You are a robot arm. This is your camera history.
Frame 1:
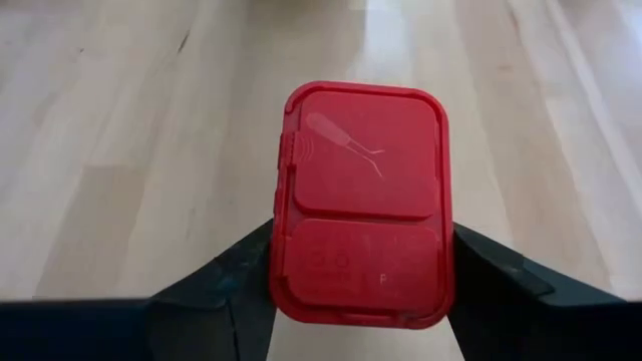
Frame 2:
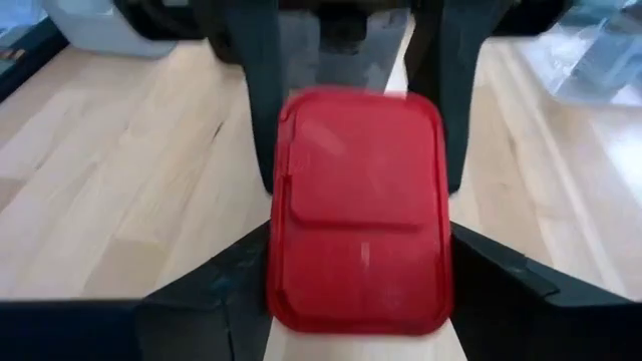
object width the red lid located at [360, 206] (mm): 44
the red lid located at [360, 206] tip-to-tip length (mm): 62
